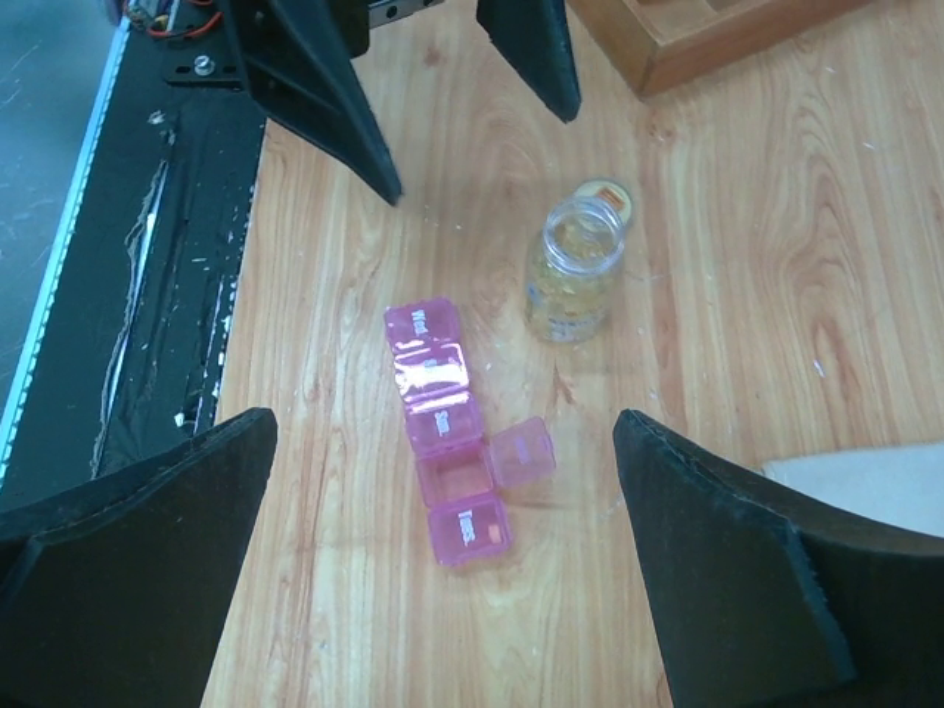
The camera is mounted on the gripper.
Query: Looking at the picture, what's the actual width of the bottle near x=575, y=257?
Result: 46 mm
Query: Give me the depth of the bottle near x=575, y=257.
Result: 272 mm
